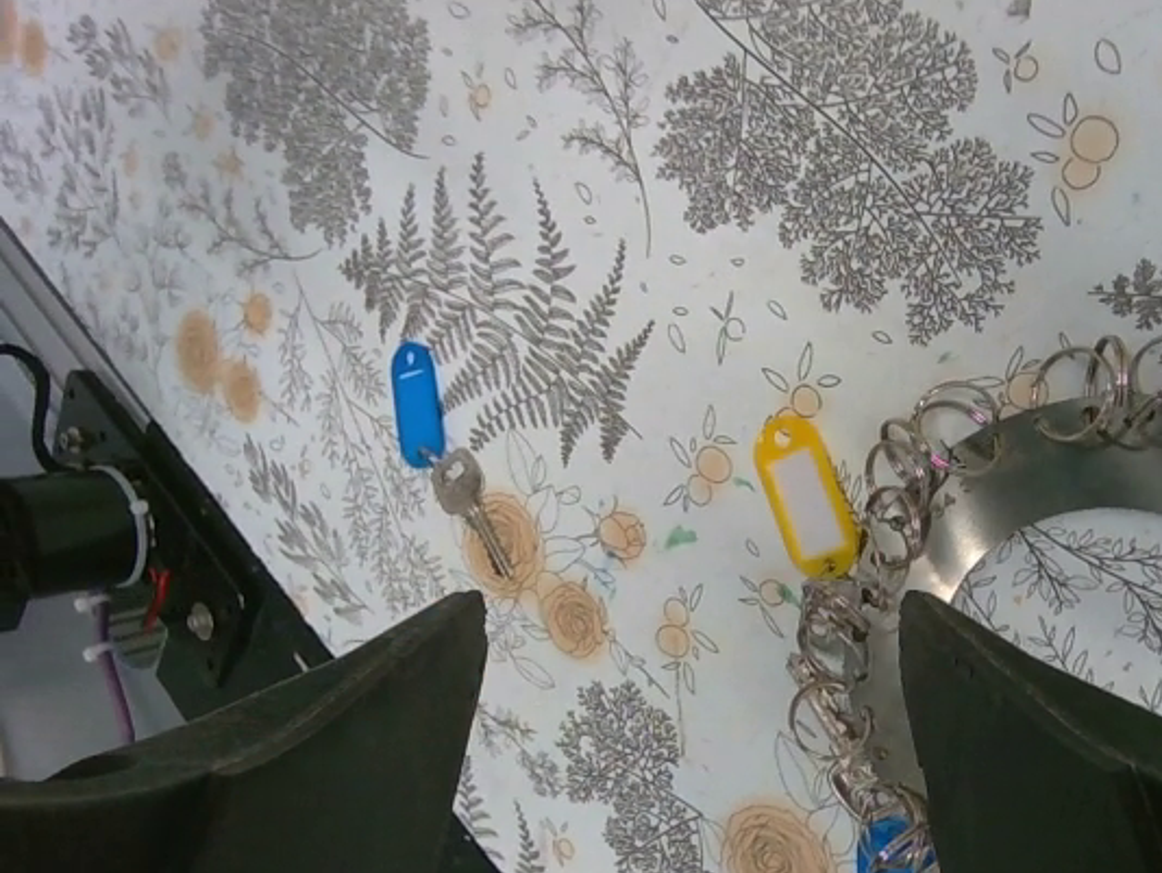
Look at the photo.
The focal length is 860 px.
From the camera's view, which way should the blue tag @ (414, 369) not be slid if it is meant to get closer to the yellow tag @ (806, 495) sideways: right or left? Left
Would it be wrong to deny that the blue tag @ (414, 369) is to the left of the yellow tag @ (806, 495), from the camera's perspective? Yes
